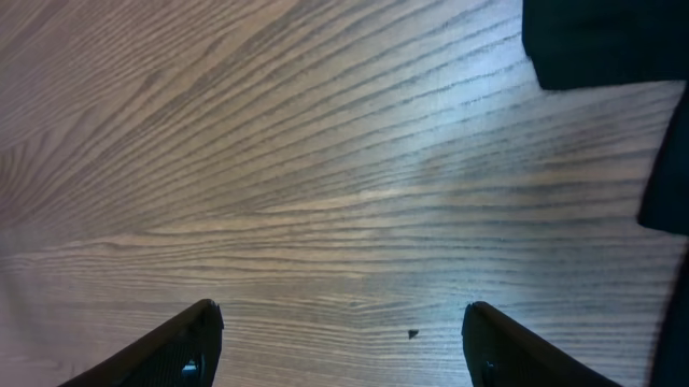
Input: Would the gripper have to move left or right to meet the black cloth at (x=599, y=42)?
Output: right
Input: Advance the TCP 20 cm along its approach direction: would it remain short of the black cloth at (x=599, y=42)? (Y/N)
Output: N
